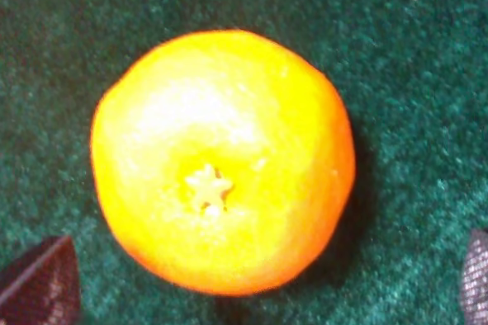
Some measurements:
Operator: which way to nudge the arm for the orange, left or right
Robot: left
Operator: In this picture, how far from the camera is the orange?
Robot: 12 centimetres
